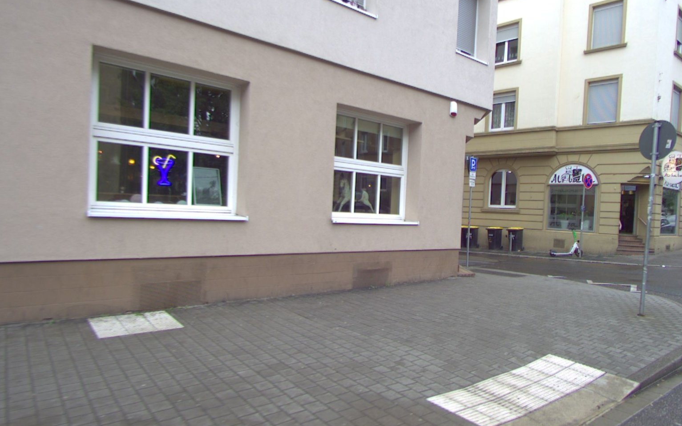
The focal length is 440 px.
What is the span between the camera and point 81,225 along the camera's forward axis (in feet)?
18.1

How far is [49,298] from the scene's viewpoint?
5.36 metres

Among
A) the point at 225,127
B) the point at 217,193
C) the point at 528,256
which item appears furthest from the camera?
the point at 528,256

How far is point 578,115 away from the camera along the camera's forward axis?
19.1 metres

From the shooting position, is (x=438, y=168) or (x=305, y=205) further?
(x=438, y=168)

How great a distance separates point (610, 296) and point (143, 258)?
798cm

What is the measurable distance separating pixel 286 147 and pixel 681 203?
2043cm

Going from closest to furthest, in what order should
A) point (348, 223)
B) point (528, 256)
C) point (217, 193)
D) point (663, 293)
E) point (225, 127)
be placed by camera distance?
1. point (217, 193)
2. point (225, 127)
3. point (348, 223)
4. point (663, 293)
5. point (528, 256)

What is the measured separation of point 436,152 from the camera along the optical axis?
9289 millimetres

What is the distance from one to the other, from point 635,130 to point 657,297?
39.6ft

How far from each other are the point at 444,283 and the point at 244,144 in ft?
15.4

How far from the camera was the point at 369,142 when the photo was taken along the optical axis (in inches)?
352

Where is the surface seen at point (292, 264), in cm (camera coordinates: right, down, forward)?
(-79, 82, 730)

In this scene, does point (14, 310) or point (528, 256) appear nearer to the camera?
point (14, 310)

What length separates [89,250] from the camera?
18.3 ft

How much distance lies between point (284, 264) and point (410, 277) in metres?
2.96

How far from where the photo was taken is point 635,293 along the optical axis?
8.72 meters

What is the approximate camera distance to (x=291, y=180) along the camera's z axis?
726cm

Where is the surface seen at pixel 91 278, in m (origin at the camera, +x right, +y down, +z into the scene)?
(-3.11, 0.79, 5.62)

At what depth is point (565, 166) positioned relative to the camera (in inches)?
766

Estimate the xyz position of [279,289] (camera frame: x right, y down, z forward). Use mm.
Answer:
(-994, 1192, 7181)

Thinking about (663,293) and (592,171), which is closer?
(663,293)

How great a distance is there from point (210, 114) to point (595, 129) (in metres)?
17.0
